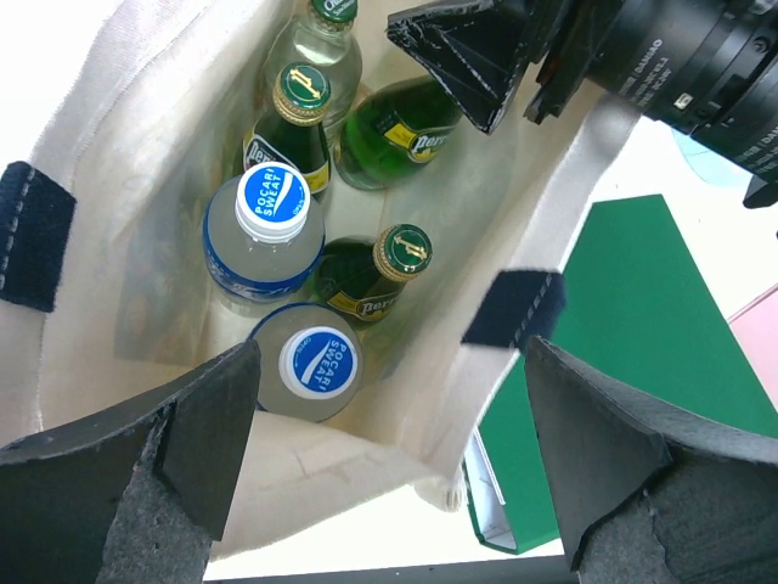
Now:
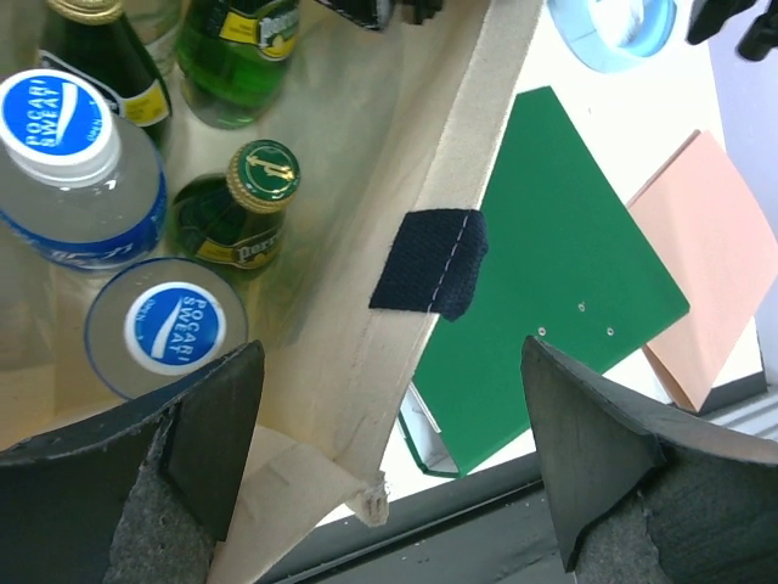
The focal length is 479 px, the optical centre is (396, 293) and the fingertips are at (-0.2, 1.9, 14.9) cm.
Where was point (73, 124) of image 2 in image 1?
[285, 201]
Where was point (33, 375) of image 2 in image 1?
[176, 372]
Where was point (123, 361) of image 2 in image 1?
[275, 381]
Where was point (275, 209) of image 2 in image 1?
[405, 279]
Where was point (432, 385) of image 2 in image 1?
[504, 457]
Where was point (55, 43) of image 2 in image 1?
[267, 131]
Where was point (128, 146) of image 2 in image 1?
[306, 215]
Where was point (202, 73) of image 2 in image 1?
[357, 151]
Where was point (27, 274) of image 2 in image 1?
[193, 291]
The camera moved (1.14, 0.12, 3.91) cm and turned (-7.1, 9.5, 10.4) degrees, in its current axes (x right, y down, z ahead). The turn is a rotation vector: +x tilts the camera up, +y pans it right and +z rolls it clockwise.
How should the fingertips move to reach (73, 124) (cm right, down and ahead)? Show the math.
Match in image 1: (285, 201)
Lens distortion: small
Without the rotation = (285, 201) rotated by (7.1, -9.5, -10.4) degrees = (170, 162)
Disparity in x = 170 - 73 = 97 px
Pixels from centre = 170 - 396 = -226 px
Depth = (focal length * move right - pixels from centre * move ahead) / disparity = (479 * 1.14 - (-226) * 3.91) / 97 = (546.06 - (-883.66)) / 97 = 1429.72 / 97 = 14.7 cm
Right of the camera ~ -10.1 cm
Down from the camera ~ -5.3 cm
From the fingertips = (right, down, depth) - fingertips = (-10.1, -5.3, 14.7) - (-0.2, 1.9, 14.9) = (-9.9, -7.2, -0.2) cm
Between the fingers? no
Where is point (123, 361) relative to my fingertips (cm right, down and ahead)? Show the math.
Match in image 1: (275, 381)
Lens distortion: small
Without the rotation = (275, 381) rotated by (7.1, -9.5, -10.4) degrees = (203, 352)
Disparity in x = 203 - 123 = 80 px
Pixels from centre = 203 - 396 = -193 px
Depth = (focal length * move right - pixels from centre * move ahead) / disparity = (479 * 1.14 - (-193) * 3.91) / 80 = (546.06 - (-754.63)) / 80 = 1300.69 / 80 = 16.3 cm
Right of the camera = (x - centre x) * depth / focal length = (123 - 396) * 16.3 / 479 = -9.3 cm
Down from the camera = (y - centre y) * depth / focal length = (361 - 293) * 16.3 / 479 = 2.3 cm
From the fingertips = (right, down, depth) - fingertips = (-9.3, 2.3, 16.3) - (-0.2, 1.9, 14.9) = (-9.1, 0.4, 1.4) cm
Between the fingers? no
